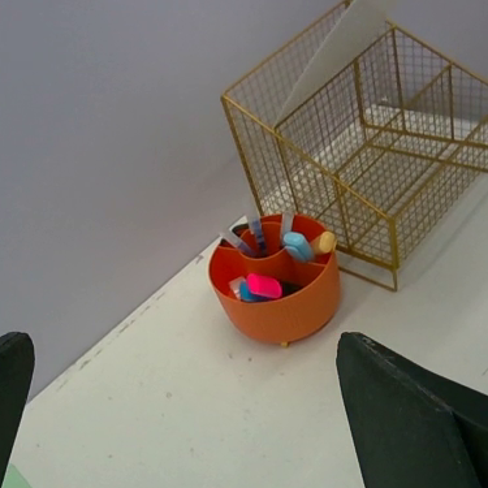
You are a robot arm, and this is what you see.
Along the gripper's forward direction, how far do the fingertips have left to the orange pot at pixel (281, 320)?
The orange pot at pixel (281, 320) is 24.6 centimetres ahead.
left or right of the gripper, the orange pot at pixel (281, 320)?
Looks like right.
